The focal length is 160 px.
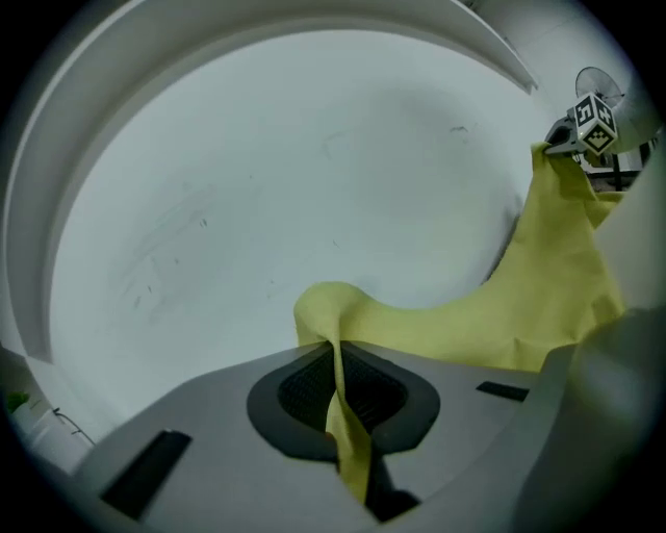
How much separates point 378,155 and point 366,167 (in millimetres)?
28

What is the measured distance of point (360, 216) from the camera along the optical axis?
194 mm

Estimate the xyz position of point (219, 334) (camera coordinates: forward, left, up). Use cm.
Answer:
(17.7, 15.6, -9.4)

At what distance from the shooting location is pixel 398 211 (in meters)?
0.204

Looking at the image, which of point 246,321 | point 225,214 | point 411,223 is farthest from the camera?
point 411,223

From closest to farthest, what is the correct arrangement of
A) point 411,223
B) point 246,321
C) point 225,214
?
point 225,214 < point 246,321 < point 411,223

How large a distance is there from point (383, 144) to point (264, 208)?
0.187 meters

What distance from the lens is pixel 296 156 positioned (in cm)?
16.7

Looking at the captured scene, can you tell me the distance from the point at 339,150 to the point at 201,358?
1.171 ft

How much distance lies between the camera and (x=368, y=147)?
0.183 m

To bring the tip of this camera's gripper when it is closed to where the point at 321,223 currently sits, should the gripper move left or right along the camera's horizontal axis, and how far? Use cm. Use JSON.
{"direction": "left", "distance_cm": 2.3}

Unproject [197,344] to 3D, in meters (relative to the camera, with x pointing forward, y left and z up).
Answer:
(0.171, 0.197, -0.114)

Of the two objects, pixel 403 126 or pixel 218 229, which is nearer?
pixel 218 229

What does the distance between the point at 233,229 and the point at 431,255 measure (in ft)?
0.928

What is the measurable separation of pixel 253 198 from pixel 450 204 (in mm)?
301

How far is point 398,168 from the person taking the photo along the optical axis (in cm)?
19.5

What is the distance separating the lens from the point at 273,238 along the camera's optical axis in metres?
0.176

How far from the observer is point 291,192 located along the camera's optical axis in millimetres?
173

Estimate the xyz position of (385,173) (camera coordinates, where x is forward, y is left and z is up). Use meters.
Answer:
(0.193, -0.072, 0.128)

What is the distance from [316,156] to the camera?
0.564 feet

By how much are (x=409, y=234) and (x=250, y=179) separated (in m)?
0.224

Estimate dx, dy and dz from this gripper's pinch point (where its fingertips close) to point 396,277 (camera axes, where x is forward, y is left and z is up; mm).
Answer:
(109, -85, 37)

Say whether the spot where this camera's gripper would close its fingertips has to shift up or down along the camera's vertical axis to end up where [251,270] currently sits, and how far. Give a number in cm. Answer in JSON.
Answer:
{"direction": "up", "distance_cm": 4.8}

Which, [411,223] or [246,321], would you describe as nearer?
[246,321]

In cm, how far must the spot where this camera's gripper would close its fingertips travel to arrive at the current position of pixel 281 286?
10.8

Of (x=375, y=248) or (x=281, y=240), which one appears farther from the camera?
(x=375, y=248)

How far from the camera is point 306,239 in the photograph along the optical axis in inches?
7.27
